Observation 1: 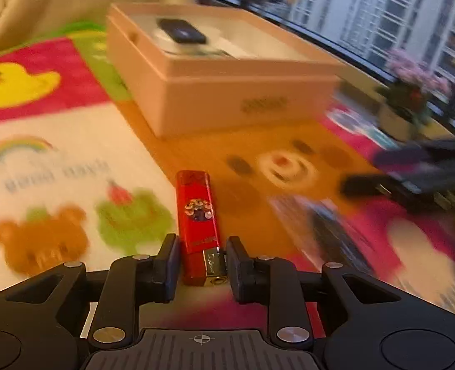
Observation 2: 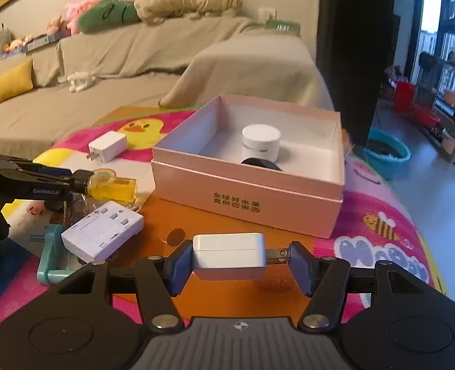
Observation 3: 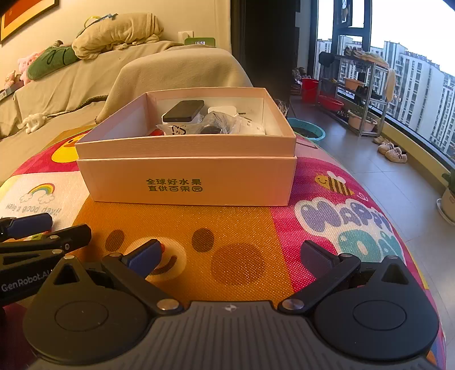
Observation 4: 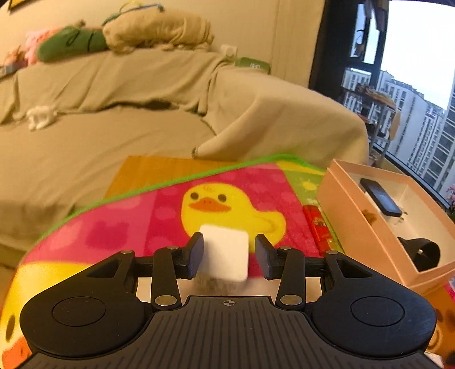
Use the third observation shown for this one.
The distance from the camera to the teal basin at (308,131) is 142 centimeters.
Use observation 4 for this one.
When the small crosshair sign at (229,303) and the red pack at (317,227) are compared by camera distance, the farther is the red pack.
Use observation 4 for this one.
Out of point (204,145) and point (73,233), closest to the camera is point (73,233).
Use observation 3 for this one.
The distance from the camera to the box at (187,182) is 17 centimeters.
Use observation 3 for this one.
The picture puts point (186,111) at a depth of 27 centimeters.
